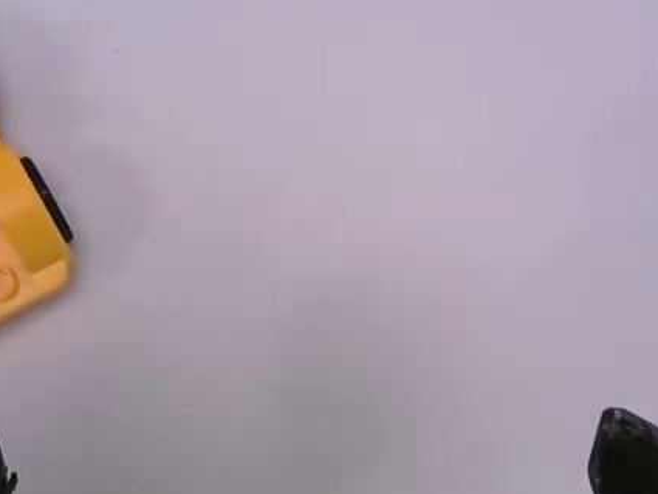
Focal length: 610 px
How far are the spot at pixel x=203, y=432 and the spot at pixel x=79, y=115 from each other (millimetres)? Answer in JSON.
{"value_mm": 104}
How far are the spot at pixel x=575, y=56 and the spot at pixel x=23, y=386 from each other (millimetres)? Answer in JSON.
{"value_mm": 237}
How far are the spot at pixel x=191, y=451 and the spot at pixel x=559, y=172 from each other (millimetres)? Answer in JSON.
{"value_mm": 168}
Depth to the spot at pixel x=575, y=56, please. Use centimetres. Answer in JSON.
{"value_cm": 25.2}
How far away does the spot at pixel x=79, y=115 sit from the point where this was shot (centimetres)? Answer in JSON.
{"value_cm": 18.4}
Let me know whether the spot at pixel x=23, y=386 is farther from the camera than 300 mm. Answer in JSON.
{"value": false}
